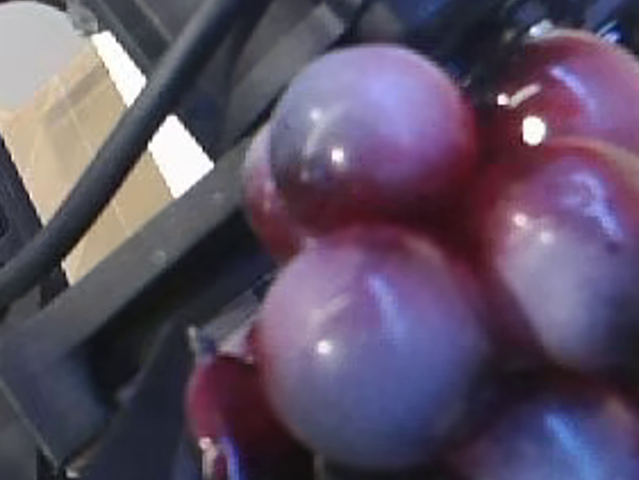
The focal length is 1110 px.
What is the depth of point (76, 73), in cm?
170.0
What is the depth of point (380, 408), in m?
0.08
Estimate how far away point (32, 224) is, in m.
0.57
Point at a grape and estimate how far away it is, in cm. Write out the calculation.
Position in the image: (376, 356)
Edges: (337, 233), (409, 465)
Size in pixels = √((409 − 337)² + (465 − 233)²) = 243 px
Physical size ≈ 1.7 cm
Depth = focal length × physical size ÷ size in pixels = 1110 × 1.7 ÷ 243 = 7.8 cm
